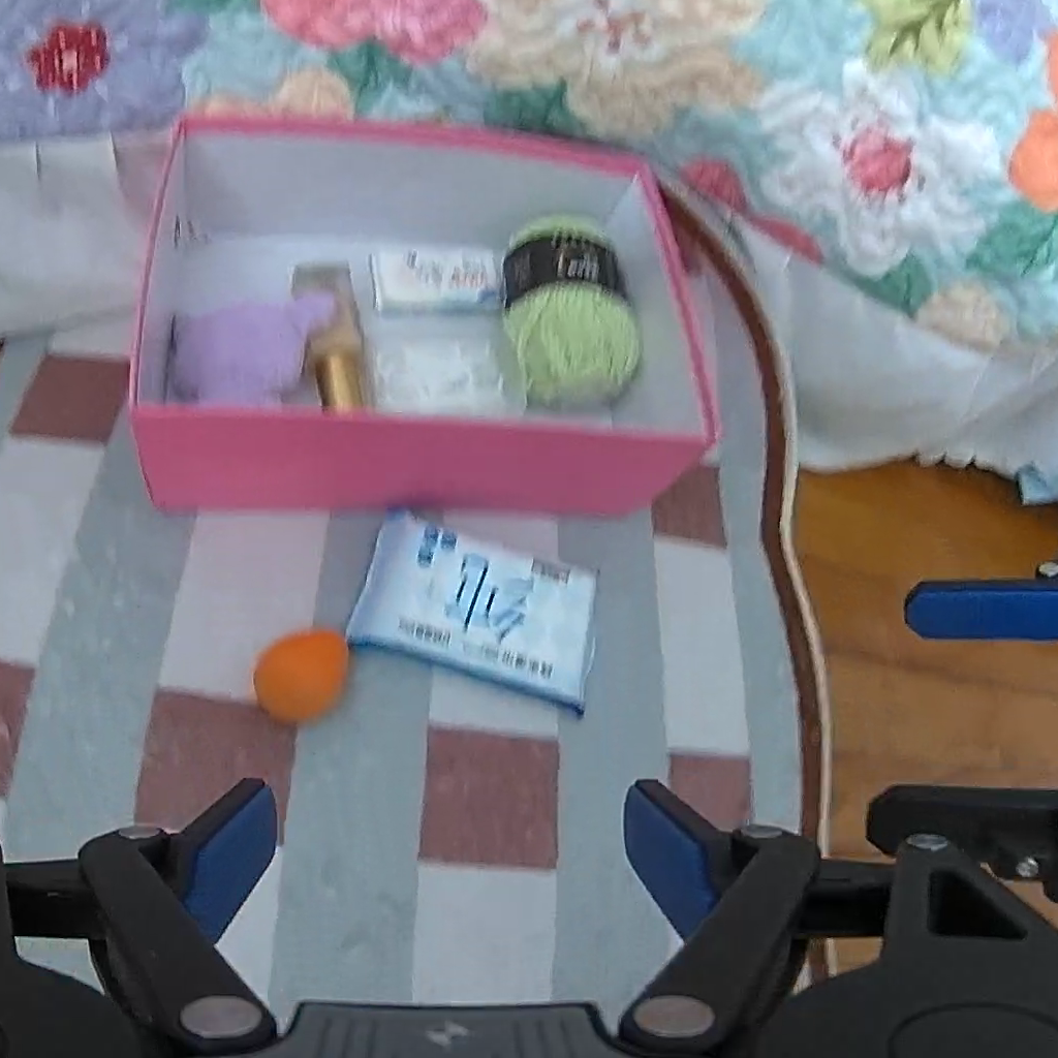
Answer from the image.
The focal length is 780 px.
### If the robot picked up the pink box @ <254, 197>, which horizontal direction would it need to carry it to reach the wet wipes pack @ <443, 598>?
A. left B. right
B.

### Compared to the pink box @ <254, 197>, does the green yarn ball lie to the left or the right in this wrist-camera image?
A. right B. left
A.

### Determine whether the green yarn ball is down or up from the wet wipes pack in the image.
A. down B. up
B.

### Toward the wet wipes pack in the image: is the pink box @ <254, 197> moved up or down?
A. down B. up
A.

